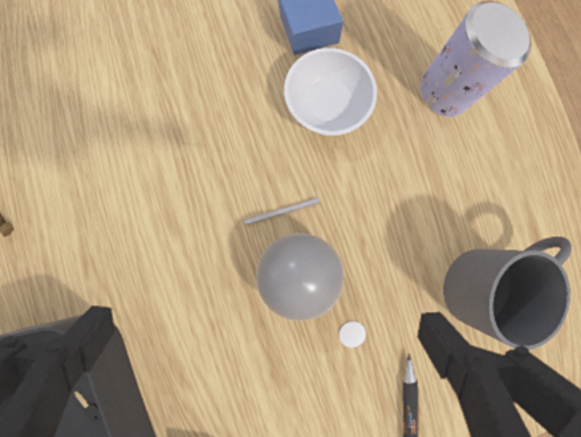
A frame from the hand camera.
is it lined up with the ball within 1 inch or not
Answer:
no
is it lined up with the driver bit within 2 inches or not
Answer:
yes
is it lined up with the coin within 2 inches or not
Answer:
no
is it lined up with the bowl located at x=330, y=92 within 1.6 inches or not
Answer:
no
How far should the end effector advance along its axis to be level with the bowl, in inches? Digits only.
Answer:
10.8
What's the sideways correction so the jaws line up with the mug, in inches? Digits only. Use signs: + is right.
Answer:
9.0
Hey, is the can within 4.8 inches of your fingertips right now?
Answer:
no
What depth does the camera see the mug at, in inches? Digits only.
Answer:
13.2
